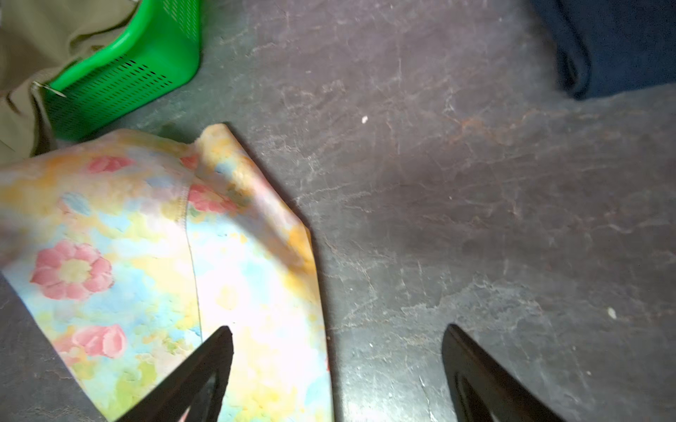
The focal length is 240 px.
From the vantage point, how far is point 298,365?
200 millimetres

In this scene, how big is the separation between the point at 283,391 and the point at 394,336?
0.104 m

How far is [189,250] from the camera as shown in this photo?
209 mm

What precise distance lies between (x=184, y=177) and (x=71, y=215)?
87mm

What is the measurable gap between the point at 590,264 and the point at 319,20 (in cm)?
34.8

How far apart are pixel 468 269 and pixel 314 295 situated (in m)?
0.129

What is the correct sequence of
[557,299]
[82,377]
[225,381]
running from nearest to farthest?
[225,381]
[557,299]
[82,377]

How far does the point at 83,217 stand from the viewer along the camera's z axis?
0.198 metres

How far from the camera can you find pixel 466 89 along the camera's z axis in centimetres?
22.0

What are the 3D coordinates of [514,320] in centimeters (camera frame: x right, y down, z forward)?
(13.3, 7.9, 17.4)

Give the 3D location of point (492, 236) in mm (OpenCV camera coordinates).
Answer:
(127, 24, 189)

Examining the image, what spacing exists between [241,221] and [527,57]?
290 millimetres

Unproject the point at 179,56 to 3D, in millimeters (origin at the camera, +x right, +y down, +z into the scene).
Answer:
(-205, -185, 316)

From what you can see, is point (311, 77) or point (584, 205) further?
point (311, 77)

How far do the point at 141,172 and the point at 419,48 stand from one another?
11.51 inches

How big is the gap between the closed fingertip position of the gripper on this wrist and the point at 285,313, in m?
0.123

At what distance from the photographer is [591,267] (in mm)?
166

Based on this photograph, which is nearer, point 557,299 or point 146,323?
point 557,299

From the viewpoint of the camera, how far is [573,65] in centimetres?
16.7

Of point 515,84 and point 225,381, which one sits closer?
point 225,381

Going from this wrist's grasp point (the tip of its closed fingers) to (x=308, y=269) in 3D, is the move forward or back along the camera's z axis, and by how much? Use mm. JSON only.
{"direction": "forward", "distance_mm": 123}

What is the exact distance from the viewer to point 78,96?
1.047 ft

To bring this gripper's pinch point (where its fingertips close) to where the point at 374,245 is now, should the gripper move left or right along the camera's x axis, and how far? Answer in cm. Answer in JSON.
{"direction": "right", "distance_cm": 3.8}

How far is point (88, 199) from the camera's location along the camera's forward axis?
20.0cm

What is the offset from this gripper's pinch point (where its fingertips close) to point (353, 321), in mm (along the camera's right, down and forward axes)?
(18, 46, 116)

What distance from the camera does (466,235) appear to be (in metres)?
0.195

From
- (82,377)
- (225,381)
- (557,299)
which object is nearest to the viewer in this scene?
(225,381)
